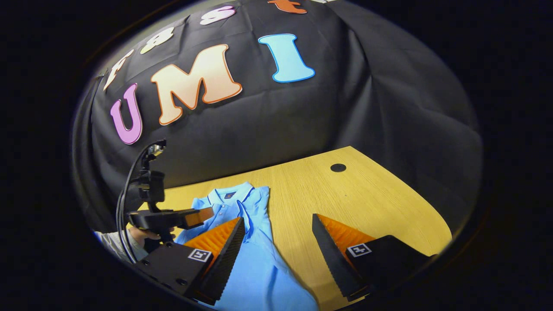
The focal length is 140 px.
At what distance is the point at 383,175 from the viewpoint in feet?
1.056

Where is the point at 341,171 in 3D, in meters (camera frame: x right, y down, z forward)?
(0.210, 0.045, 0.408)

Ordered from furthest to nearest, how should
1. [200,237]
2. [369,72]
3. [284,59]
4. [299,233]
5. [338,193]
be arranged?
1. [369,72]
2. [284,59]
3. [338,193]
4. [299,233]
5. [200,237]

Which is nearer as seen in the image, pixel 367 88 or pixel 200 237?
pixel 200 237

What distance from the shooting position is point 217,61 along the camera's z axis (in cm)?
34.8

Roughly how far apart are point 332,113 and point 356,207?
42.2 cm

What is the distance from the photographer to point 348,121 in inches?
21.39

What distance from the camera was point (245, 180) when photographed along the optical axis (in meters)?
0.502

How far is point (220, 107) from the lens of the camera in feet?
1.407

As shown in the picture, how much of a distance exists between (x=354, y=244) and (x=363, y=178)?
13.24 inches

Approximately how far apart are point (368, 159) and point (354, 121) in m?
0.234

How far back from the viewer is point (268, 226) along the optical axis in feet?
0.896

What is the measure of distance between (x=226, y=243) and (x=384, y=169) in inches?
18.37

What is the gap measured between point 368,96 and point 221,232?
76.1 cm

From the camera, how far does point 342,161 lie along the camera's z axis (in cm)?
46.0

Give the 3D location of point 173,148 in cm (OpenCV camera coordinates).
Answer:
(-43.3, -4.9, 45.9)

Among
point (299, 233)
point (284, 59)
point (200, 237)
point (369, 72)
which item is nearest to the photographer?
point (200, 237)

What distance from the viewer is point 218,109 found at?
16.98 inches

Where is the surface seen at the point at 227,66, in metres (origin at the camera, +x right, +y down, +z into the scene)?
(-0.179, -0.380, 0.368)

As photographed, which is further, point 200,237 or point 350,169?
point 350,169

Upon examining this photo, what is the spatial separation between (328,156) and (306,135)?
12.6 cm

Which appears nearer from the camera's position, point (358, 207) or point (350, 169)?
point (358, 207)

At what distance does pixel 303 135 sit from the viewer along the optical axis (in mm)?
531
